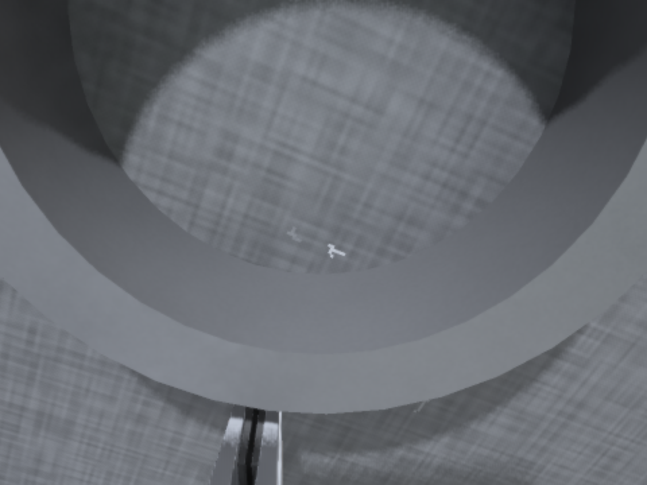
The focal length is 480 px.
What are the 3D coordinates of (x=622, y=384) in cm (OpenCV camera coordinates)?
(6.2, 2.9, 9.9)

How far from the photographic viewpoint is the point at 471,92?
0.075 metres

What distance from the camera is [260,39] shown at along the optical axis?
0.237 feet

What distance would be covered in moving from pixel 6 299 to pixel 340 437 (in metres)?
0.073

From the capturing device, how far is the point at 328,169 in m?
0.080

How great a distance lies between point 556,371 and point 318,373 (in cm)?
5.7

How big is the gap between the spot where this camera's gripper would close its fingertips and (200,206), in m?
0.043

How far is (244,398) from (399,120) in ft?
0.161

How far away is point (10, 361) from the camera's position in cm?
9.6

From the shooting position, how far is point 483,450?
10.6 centimetres

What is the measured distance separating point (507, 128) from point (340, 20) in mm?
32

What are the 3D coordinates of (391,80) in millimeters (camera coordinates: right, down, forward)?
(11, -25, 75)

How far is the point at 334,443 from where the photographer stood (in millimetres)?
105

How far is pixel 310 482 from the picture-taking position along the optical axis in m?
0.110

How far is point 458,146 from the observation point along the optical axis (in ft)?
0.259

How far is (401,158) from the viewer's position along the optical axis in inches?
3.14

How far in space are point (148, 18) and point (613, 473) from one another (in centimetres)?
13.2

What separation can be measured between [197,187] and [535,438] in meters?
0.089

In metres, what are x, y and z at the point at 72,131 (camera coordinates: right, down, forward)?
(-0.037, -0.016, 0.070)
